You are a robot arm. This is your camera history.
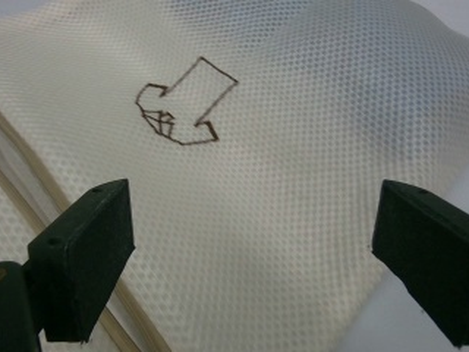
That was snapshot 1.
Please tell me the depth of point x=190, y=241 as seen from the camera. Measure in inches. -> Around 6.2 in.
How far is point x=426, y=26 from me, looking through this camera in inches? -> Around 8.3 in.
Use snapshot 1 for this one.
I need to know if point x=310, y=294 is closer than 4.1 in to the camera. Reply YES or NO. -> NO.
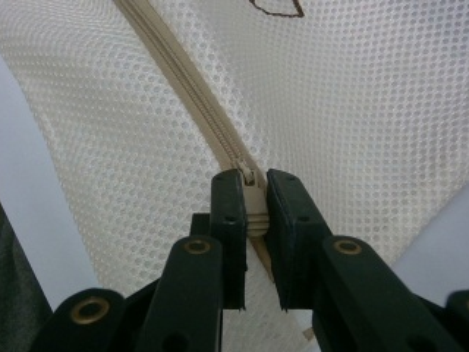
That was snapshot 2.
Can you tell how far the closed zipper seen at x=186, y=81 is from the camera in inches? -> Around 4.0 in.
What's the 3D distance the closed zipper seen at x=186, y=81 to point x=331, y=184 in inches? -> Around 2.8 in.
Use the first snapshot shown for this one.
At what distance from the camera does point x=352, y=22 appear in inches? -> Around 8.0 in.
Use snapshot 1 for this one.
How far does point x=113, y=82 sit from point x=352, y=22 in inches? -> Around 6.2 in.
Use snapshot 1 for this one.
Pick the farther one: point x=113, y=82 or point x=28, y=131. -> Point x=113, y=82.
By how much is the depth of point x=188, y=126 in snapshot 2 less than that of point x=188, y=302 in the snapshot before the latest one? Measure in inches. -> 1.8 in.
